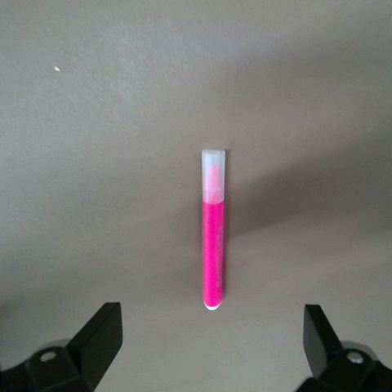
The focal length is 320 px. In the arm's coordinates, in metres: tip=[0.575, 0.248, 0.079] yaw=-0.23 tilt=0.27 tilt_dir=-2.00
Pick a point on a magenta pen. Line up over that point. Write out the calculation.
Magenta pen: pixel (211, 236)
Spot straight below the gripper: (228, 231)
Offset right in the image ≈ -0.011 m
Offset up in the image ≈ 0.000 m
Image right, in the arm's axes = (cos(yaw), sin(yaw)) = (cos(-0.23), sin(-0.23)) = (0.974, -0.228)
Image up, in the arm's axes = (-sin(yaw), cos(yaw)) = (0.228, 0.974)
Move = offset right × image right + offset up × image up = -0.011 × (0.974, -0.228) + 0.000 × (0.228, 0.974) = (-0.011, 0.003) m
Goal = tip + move = (0.575, 0.248) + (-0.011, 0.003) = (0.564, 0.251) m
Distance to move = √((-0.011)² + 0.003²) = 0.011 m
Lined up before moving (within 0.02 m)? 0.011 < 0.02, so yes
